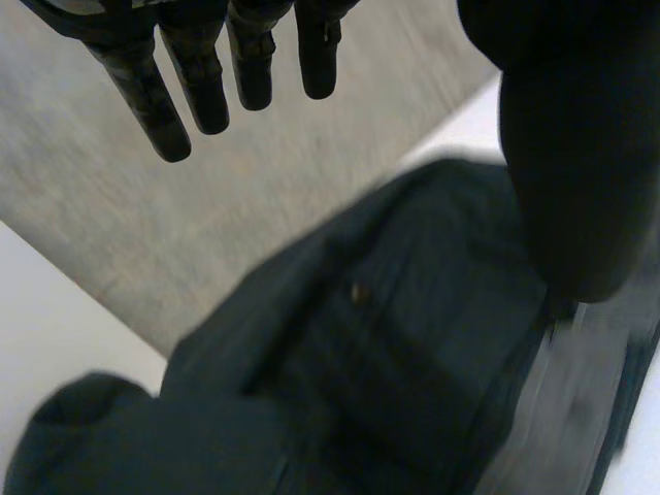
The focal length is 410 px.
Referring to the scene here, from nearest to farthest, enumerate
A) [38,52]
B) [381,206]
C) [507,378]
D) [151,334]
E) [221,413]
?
[507,378] → [221,413] → [381,206] → [38,52] → [151,334]

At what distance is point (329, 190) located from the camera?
23.19 inches

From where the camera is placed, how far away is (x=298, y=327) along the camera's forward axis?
0.295 meters

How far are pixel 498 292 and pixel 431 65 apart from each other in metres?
0.469

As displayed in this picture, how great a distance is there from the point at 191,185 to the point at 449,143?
347 millimetres

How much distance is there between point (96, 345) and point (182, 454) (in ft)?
0.944

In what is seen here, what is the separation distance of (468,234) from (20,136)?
49.8 cm

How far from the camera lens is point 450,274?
26.5 cm

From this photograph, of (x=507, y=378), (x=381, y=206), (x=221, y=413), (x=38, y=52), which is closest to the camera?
(x=507, y=378)

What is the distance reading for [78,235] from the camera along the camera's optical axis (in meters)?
0.497

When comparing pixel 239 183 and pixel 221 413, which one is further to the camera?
pixel 239 183

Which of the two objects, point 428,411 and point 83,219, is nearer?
point 428,411

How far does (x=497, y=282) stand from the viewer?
0.799ft

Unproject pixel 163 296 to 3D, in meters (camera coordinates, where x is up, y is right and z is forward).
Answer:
(-0.062, -0.227, 0.546)

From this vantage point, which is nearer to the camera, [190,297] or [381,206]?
[381,206]

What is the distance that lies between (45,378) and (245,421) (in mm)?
249

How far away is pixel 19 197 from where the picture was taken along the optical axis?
468 millimetres

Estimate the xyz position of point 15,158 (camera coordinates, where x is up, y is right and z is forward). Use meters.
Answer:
(0.106, -0.361, 0.459)

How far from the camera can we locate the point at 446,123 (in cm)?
62.3

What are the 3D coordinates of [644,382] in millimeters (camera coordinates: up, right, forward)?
(-55, 132, 169)

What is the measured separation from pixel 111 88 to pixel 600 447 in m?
0.553

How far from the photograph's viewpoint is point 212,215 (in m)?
0.544

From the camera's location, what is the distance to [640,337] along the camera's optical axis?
0.177 m
